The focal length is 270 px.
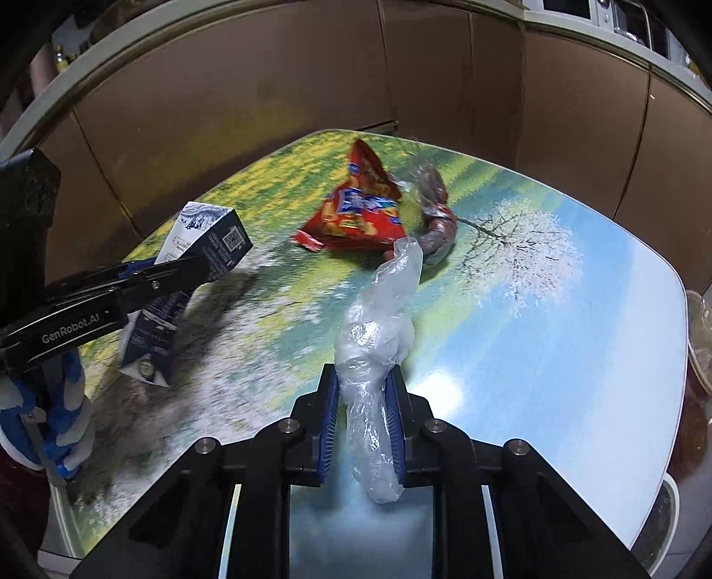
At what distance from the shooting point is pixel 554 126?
60.6 centimetres

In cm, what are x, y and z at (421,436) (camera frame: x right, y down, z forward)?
(1.7, 3.8, 7.2)

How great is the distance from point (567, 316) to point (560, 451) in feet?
0.283

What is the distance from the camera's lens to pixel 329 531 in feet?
0.318

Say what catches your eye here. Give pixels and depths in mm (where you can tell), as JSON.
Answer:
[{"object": "dark crumpled wrapper", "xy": [436, 214], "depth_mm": 179}, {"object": "clear lidded cup", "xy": [699, 329]}, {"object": "twisted clear plastic bag", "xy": [378, 321]}, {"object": "flower-print table", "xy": [578, 311], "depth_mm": 142}, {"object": "carton", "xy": [208, 235], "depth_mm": 149}]

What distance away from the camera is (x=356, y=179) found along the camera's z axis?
0.168 m

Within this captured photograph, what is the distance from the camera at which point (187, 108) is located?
28.3cm

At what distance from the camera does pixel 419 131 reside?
1.847 ft

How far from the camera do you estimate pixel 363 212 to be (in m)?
0.172

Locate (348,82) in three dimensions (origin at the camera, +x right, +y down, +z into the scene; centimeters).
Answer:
(-2.5, -42.2, 39.8)

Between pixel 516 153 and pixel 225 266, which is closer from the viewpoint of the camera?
pixel 225 266

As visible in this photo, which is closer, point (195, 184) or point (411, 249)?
point (411, 249)

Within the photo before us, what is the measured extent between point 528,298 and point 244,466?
177mm

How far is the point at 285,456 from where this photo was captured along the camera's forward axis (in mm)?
66

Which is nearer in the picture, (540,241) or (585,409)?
(585,409)

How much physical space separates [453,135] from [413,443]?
784 millimetres

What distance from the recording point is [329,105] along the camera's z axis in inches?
16.40

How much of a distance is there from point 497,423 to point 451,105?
0.736 metres
